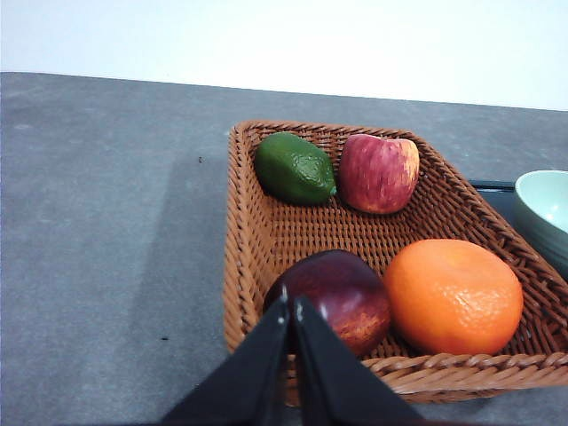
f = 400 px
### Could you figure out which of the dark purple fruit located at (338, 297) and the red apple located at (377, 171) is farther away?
The red apple.

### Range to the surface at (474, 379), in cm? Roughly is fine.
17 centimetres.

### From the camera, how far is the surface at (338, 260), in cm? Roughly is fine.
22 centimetres.

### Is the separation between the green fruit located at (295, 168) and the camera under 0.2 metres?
No.

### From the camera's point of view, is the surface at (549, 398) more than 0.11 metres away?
Yes.

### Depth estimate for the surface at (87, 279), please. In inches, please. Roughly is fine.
11 inches.

